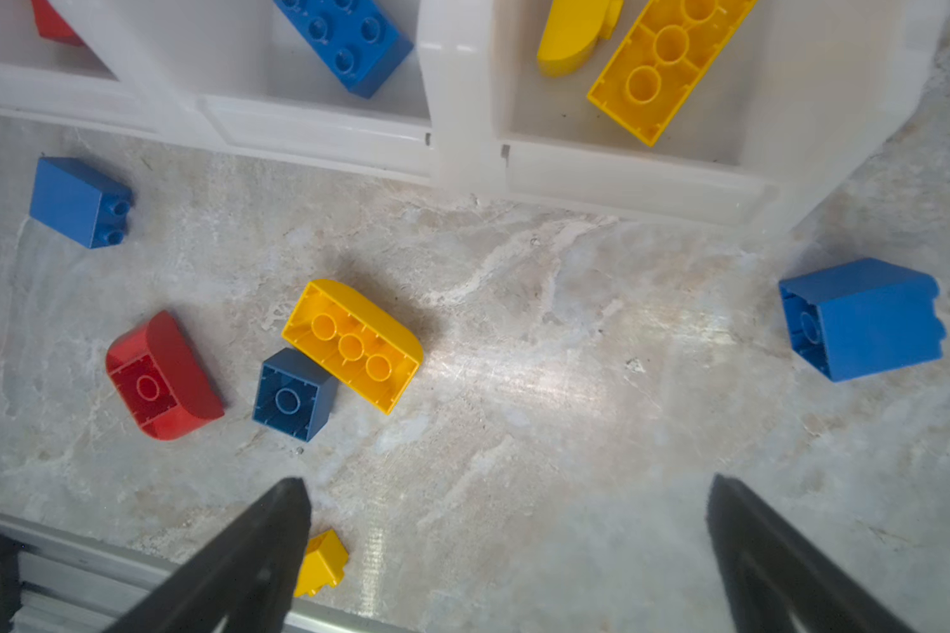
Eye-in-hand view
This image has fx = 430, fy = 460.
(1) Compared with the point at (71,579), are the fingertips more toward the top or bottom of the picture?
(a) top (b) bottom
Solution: a
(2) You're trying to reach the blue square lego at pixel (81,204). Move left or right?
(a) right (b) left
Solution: b
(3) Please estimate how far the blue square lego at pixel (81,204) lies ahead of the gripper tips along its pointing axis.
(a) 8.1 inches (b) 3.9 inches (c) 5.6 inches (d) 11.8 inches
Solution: c
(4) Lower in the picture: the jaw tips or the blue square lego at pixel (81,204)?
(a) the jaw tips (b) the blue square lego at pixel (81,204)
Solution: a
